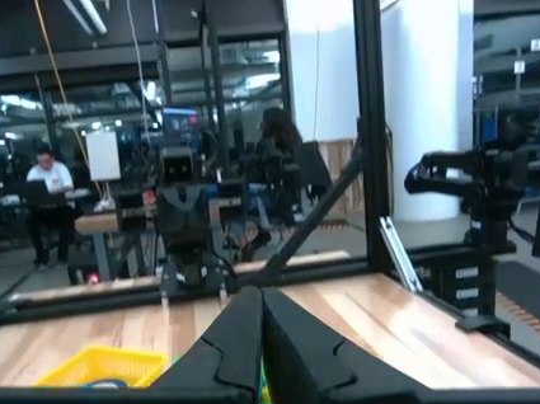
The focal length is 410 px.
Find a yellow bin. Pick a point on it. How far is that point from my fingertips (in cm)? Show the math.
Where the fingertips would meet: at (262, 305), depth ≈ 11.0 cm
Yellow bin: at (101, 362), depth ≈ 47.7 cm
Ahead = object depth − fingertip depth = 47.7 − 11.0 = 36.7 cm
Right of the fingertips ≈ -15.3 cm
Down from the fingertips ≈ 13.2 cm
Straight-line distance = √(ahead² + right² + down²) = √(36.7² + (-15.3)² + 13.2²) = 41.9 cm
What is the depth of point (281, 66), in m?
4.314
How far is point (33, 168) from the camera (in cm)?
373.9
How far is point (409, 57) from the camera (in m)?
3.800
